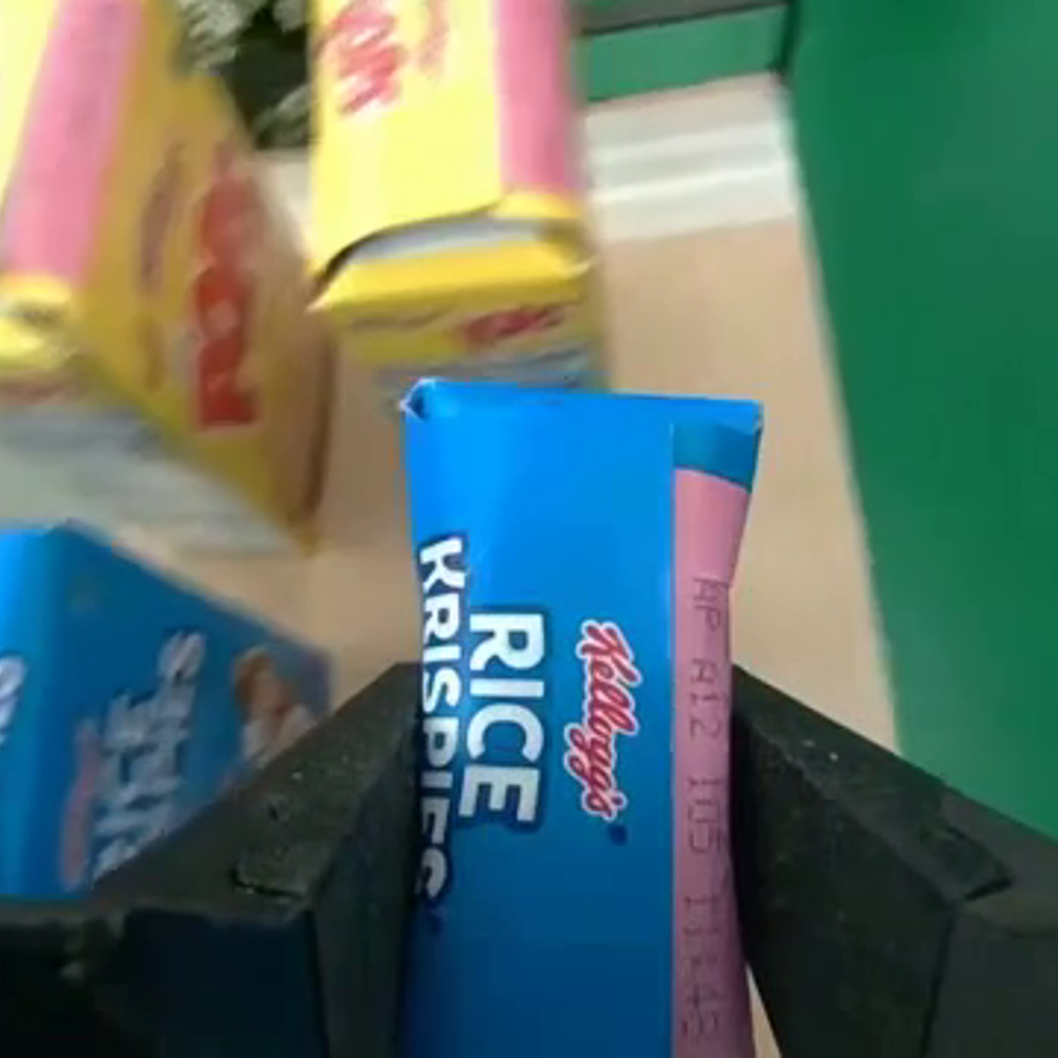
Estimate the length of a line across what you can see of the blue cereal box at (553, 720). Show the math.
True span ≈ 2.8 cm
Endpoints: (421, 720), (727, 720)
Apparent span = 727 - 421 = 306 px
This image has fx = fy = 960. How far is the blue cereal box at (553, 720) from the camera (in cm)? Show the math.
Distance = focal length * true span / apparent span = 960 * 2.8 / 306 = 8.8 cm
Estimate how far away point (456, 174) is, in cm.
12.9
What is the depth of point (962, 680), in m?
0.356
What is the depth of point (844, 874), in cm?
7.0
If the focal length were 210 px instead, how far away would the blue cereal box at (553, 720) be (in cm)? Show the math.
Distance = focal length * true span / apparent span = 210 * 2.8 / 306 = 1.9 cm
